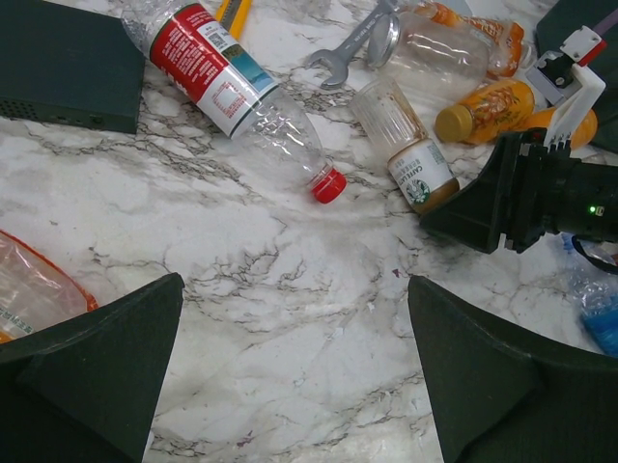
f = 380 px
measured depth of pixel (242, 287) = 31.7 cm
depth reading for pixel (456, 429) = 10.1 cm
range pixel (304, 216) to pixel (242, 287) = 9.0 cm
